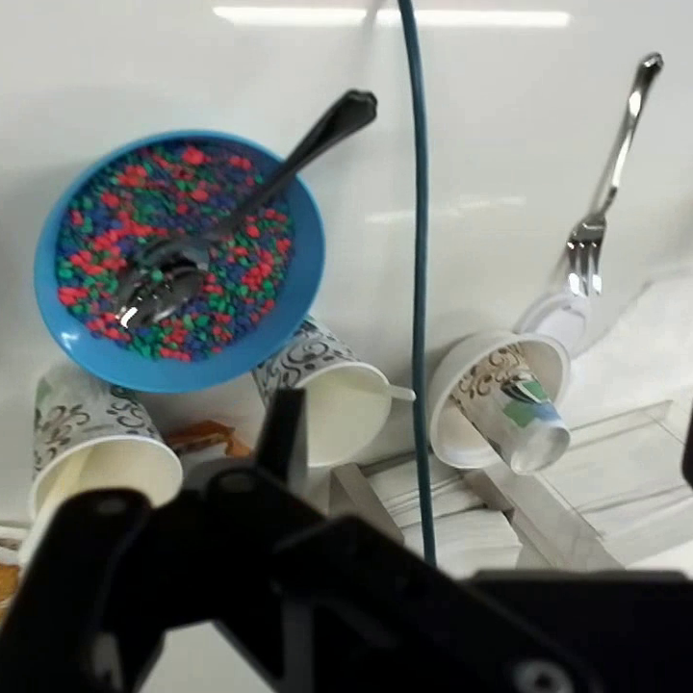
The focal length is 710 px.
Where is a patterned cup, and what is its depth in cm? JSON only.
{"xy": [316, 364], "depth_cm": 46.7}
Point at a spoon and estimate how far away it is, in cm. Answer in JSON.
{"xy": [162, 280], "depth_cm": 46.0}
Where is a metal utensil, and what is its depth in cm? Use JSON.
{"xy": [585, 239], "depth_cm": 66.8}
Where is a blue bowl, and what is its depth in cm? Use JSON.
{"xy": [115, 364], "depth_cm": 45.1}
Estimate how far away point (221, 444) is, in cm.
59.4
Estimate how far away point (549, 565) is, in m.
0.702
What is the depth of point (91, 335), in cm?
44.3
